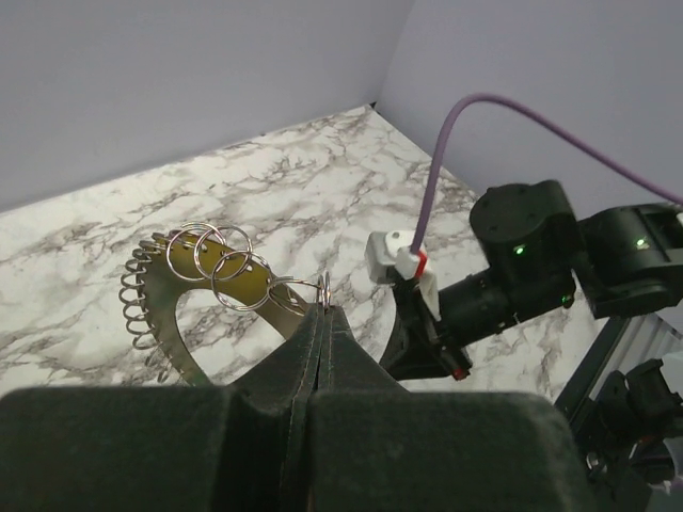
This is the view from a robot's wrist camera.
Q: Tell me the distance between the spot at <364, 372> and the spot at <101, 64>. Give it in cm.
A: 61.2 cm
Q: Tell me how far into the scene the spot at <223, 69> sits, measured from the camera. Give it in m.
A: 0.670 m
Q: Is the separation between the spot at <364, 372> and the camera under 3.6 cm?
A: no
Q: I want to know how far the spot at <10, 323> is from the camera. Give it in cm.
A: 49.1 cm
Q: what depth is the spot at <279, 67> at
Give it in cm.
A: 74.9 cm
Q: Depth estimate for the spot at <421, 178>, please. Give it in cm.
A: 89.7 cm
